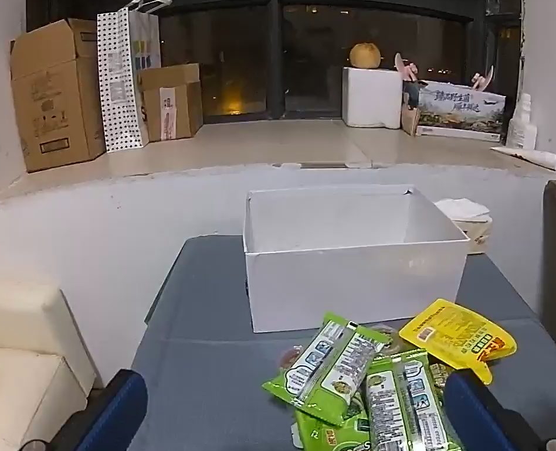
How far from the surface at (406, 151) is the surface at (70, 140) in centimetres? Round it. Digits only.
85

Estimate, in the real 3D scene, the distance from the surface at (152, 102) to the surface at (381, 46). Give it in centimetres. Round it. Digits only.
76

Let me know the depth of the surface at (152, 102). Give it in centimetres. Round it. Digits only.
92

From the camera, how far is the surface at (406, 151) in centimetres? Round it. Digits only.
79

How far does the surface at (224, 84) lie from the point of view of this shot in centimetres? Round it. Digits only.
115

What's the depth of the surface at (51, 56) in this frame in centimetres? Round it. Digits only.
72

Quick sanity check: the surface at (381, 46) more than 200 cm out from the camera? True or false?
False.

